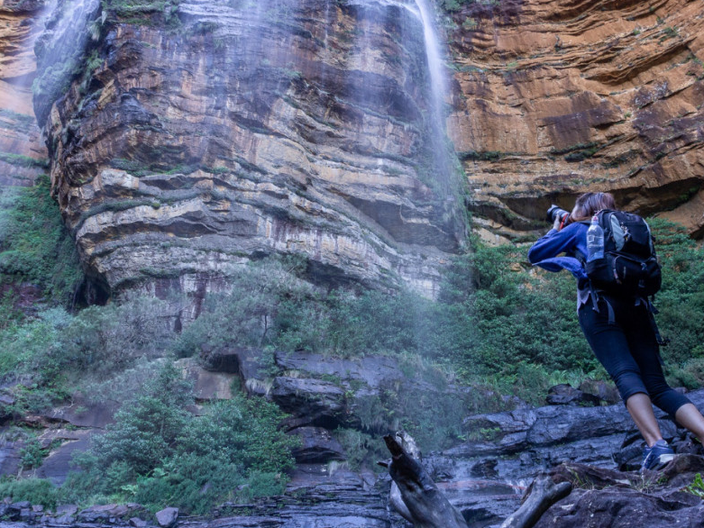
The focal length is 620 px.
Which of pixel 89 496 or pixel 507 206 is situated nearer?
pixel 89 496

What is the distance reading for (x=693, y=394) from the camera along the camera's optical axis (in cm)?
961

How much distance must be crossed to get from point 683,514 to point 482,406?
28.3 ft

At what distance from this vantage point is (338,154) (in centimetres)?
1520

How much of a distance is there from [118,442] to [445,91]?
14916mm

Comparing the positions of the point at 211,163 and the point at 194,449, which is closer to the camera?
the point at 194,449

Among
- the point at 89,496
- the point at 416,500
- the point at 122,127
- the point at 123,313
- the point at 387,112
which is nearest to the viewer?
the point at 416,500

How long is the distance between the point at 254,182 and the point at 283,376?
522 centimetres

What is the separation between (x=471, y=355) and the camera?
1310 cm

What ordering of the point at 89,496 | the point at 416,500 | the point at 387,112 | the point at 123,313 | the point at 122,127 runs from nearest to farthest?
the point at 416,500, the point at 89,496, the point at 123,313, the point at 122,127, the point at 387,112

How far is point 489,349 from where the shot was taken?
521 inches

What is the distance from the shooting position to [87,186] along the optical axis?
13524 millimetres

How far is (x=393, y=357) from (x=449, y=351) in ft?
5.71

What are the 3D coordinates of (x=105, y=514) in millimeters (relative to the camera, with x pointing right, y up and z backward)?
(-2874, -2910, -7365)

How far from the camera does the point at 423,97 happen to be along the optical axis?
57.8 ft

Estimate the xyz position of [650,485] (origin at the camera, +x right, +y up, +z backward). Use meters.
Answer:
(1.45, -1.07, -3.02)

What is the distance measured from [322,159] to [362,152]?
1208 millimetres

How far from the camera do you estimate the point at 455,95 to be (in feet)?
63.9

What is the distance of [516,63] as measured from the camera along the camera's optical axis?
19717 mm

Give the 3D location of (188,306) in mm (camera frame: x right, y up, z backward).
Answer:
(-3137, -810, -11927)

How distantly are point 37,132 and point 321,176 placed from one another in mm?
10555

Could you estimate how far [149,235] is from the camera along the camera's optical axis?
12641 millimetres

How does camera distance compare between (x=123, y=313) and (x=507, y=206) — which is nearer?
(x=123, y=313)
